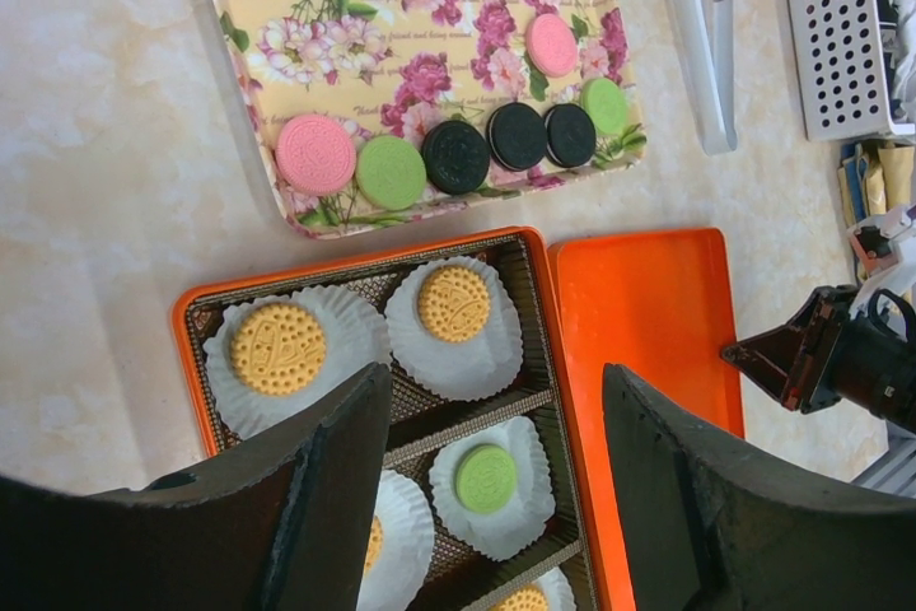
Looking at the pink cookie at <316, 147>, how wide is it? Tell me briefly.

It measures about 0.04 m.

Distance of the black cookie at <514, 127> from the lens? Tell me briefly.

Around 0.37 m.

I'd like the distance from the camera to the paper cup at <499, 533>. Tell me briefly.

About 0.36 m from the camera.

